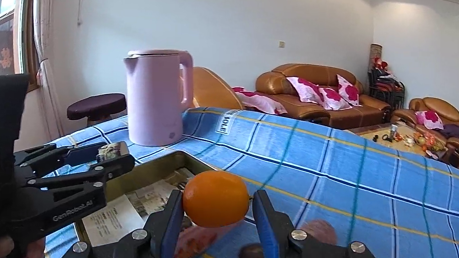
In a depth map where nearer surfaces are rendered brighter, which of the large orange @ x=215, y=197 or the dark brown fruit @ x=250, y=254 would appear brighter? the large orange
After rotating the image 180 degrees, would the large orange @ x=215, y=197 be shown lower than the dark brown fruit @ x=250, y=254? yes
